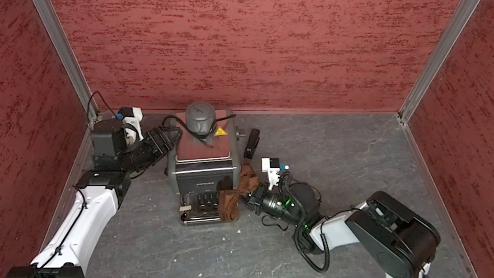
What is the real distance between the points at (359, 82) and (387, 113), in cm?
18.8
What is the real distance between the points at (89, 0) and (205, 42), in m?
0.348
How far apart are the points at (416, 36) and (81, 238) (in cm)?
107.0
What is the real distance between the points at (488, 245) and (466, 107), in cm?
38.7
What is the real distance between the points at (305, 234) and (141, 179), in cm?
56.8
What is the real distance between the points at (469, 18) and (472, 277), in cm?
73.4
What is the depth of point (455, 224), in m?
1.001
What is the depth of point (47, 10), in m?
0.933
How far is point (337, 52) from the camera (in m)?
1.059
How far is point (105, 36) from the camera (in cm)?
102.2
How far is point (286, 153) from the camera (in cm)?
112.0
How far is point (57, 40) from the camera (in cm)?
100.3
